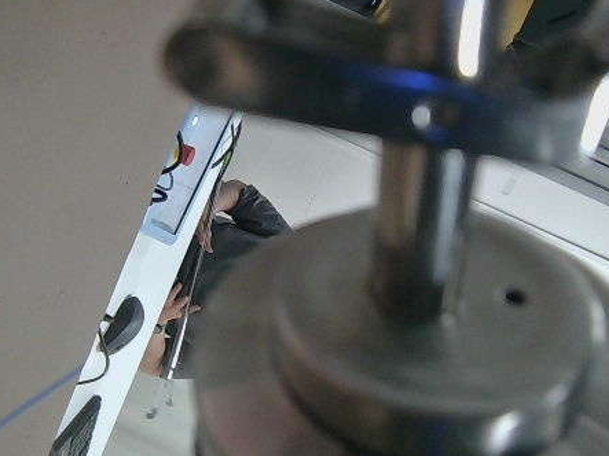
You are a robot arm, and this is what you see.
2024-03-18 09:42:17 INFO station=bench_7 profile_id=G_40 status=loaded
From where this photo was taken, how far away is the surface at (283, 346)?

11.9 cm

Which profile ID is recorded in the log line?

G_40

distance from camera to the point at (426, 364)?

11.2 cm

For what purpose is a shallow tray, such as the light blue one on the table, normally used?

Holding or carrying items

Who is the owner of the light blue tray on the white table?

The photo does not show who owns the tray.

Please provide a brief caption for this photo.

Tilted view past blurred metal hardware toward a table

